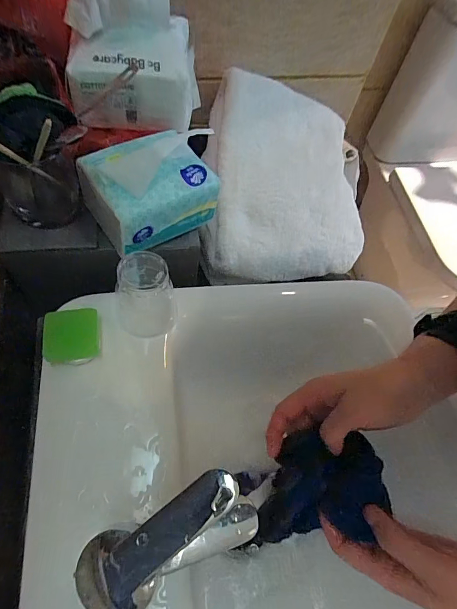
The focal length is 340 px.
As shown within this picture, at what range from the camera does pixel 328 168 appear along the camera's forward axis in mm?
547

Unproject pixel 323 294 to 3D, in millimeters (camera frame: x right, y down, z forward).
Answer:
(119, -7, 455)

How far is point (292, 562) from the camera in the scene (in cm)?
36.8

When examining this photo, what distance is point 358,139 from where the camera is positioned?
4.319 feet

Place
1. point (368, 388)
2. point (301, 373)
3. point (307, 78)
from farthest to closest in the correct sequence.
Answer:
point (307, 78), point (301, 373), point (368, 388)

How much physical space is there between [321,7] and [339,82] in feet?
0.377

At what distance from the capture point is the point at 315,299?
1.494 ft

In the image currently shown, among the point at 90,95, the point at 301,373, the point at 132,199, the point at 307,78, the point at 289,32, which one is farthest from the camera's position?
the point at 307,78

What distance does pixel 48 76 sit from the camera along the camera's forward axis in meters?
0.348

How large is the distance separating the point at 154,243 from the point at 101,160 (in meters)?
0.094

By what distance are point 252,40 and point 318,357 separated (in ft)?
1.429

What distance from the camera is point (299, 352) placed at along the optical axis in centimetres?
45.5

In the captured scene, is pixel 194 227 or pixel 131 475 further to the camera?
pixel 194 227

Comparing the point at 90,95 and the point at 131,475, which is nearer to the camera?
the point at 131,475

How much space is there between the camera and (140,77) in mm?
356

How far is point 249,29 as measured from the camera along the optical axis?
19.65 inches

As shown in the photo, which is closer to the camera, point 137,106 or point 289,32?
point 137,106

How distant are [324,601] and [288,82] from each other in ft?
2.219

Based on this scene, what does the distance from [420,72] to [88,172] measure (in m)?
1.208

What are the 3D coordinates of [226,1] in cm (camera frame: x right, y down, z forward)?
(-0.7, -36.8, 47.4)

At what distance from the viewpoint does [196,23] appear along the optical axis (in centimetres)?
48.4

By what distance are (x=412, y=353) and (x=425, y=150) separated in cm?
135.6

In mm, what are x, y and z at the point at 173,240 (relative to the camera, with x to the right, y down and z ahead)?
(-67, -70, 405)
